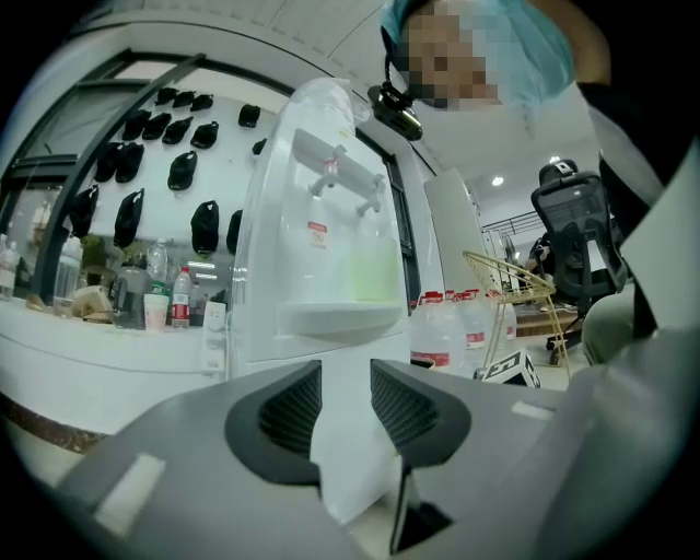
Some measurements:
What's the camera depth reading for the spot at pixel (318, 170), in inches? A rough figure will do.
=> 11
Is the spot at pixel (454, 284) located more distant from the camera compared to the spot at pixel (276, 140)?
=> Yes
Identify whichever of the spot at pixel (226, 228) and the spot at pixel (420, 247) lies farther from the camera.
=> spot at pixel (420, 247)
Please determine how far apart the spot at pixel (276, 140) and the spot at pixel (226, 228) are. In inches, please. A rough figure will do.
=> 28
